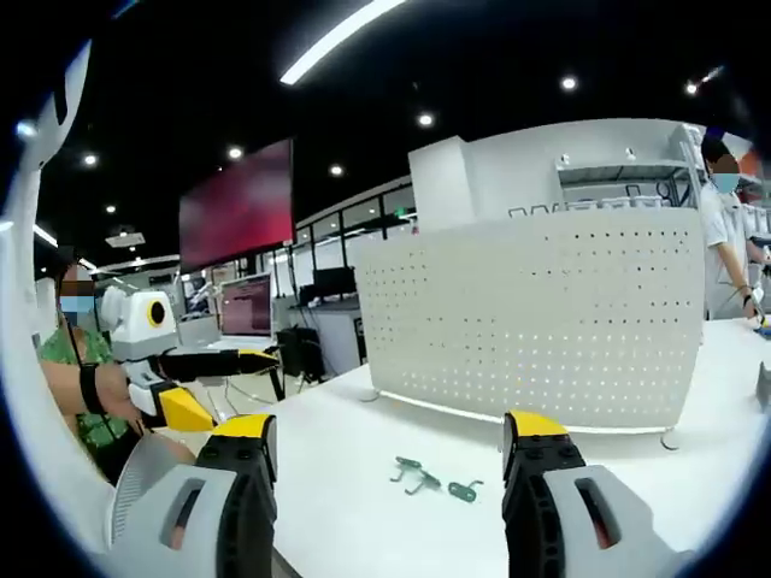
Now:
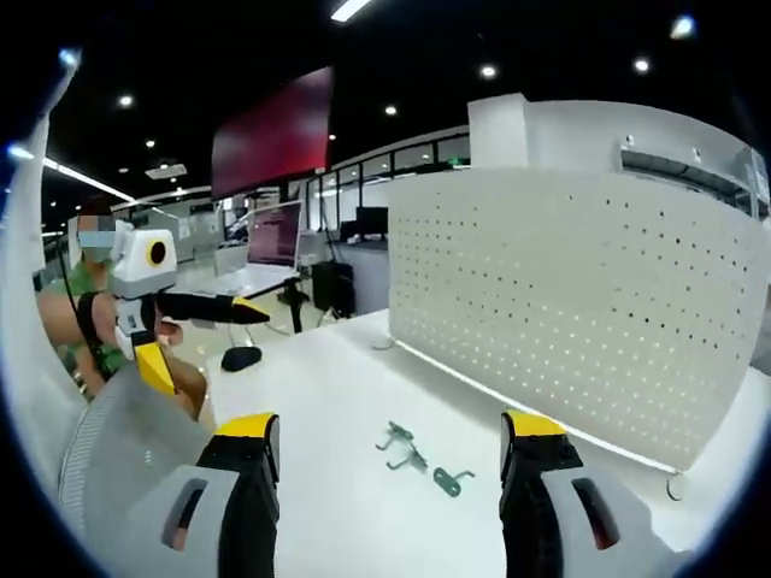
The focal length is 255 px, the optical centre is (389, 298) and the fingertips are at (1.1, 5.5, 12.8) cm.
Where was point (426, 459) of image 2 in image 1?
[438, 478]
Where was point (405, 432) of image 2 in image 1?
[413, 463]
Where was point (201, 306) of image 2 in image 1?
[208, 362]
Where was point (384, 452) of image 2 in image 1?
[399, 482]
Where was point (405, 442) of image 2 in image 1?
[415, 471]
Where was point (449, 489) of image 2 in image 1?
[466, 497]
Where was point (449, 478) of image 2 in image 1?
[464, 488]
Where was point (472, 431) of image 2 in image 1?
[472, 449]
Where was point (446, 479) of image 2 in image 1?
[461, 490]
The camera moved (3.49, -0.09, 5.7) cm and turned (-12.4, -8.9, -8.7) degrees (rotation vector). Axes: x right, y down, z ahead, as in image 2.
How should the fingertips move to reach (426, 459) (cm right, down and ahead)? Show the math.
In image 1: (438, 478)
Lens distortion: too large to triangulate
Depth ~ 28.3 cm
Right of the camera ~ 4.8 cm
Down from the camera ~ 21.0 cm
From the fingertips = (right, down, depth) - fingertips = (4.8, 21.0, 28.3) - (1.1, 5.5, 12.8) = (3.7, 15.5, 15.5) cm
Would the fingertips close on that exact spot? no
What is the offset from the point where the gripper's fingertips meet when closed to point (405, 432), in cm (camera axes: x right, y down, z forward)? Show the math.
In image 1: (413, 463)
Lens distortion: too large to triangulate
Depth ~ 31.8 cm
Right of the camera ~ 2.2 cm
Down from the camera ~ 18.7 cm
From the fingertips = (right, down, depth) - fingertips = (2.2, 18.7, 31.8) - (1.1, 5.5, 12.8) = (1.1, 13.2, 19.0) cm
Would the fingertips close on that exact spot? no
